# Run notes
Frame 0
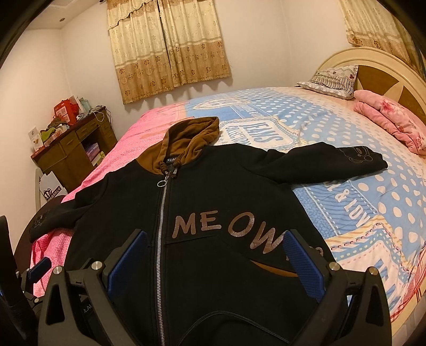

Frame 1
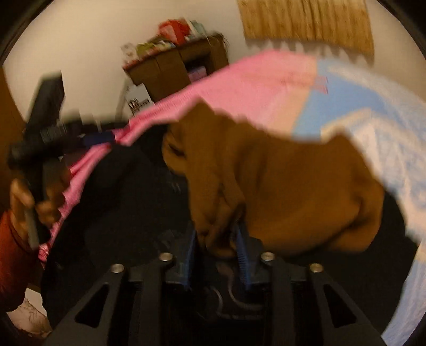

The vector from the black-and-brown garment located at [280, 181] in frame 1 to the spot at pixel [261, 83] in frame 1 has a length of 37.6 centimetres.
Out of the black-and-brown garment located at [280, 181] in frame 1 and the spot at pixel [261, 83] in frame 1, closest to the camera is the black-and-brown garment located at [280, 181] in frame 1.
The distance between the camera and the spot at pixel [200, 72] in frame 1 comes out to 153.1 centimetres.
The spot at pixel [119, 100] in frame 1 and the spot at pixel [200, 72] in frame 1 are 94.0 centimetres apart.
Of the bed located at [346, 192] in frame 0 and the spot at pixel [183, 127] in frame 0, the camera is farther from the spot at pixel [183, 127] in frame 0.
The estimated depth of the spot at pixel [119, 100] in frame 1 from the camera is 135.7 centimetres.
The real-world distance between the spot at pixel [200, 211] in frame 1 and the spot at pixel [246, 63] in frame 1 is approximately 74.1 centimetres.
